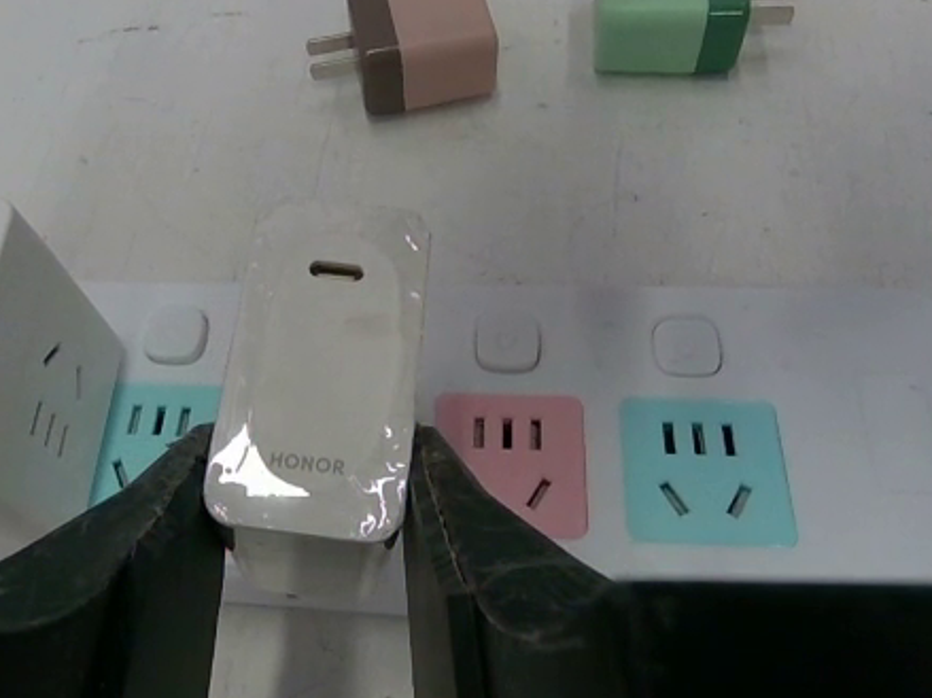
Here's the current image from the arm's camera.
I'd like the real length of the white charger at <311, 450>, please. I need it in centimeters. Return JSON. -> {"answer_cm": 6.6}
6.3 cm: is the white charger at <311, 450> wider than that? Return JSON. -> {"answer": false}
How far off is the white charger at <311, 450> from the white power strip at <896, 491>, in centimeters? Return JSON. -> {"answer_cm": 13.2}
